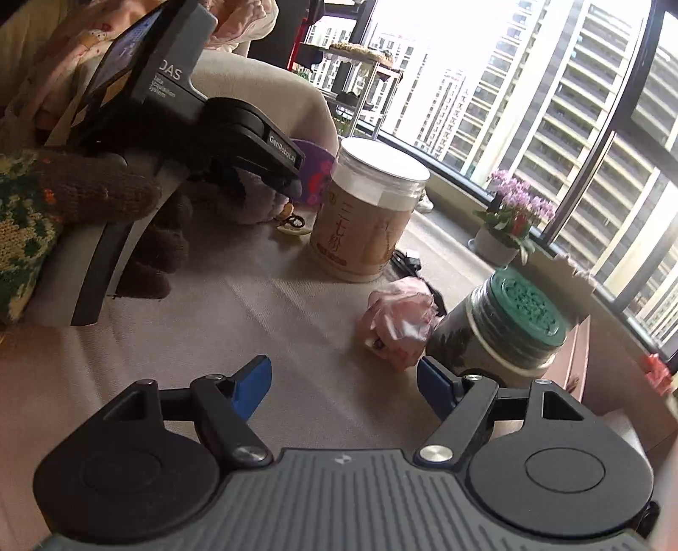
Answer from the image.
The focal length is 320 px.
[INFO] closer to camera (the beige-clothed counter at (x=254, y=305) vs the surface at (x=571, y=129)): The beige-clothed counter at (x=254, y=305)
[INFO] camera range to the surface at (x=348, y=340): 8.8 inches
[INFO] spatial distance the surface at (x=531, y=206) to the beige-clothed counter at (x=254, y=305): 64.2 inches
[INFO] the surface at (x=569, y=364) distance to camera: 7.8 inches
